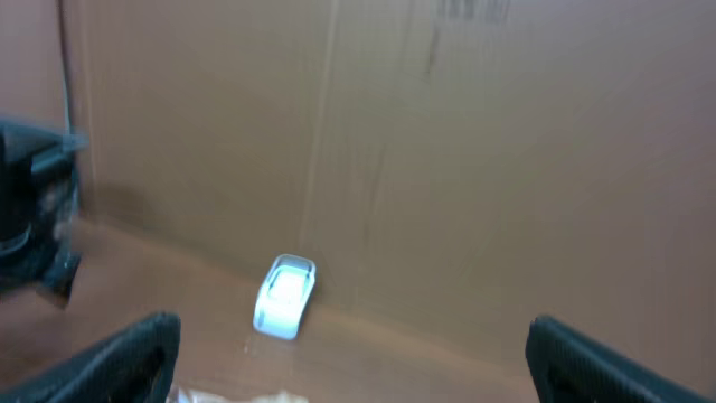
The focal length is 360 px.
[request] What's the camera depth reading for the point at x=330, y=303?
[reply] 824 mm.
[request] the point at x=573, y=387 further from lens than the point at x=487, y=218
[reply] no
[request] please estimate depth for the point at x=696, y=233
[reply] About 570 mm from the camera.
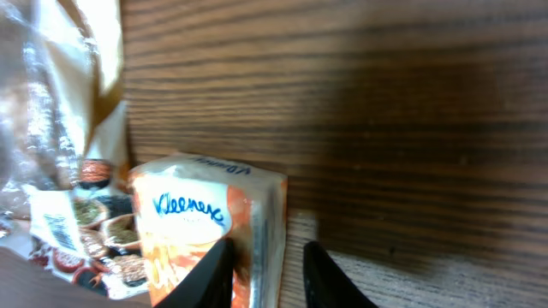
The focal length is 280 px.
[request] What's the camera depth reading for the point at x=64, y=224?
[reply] 122 mm.
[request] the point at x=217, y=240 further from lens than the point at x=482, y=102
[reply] yes
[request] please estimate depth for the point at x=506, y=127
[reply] About 68 mm from the camera.
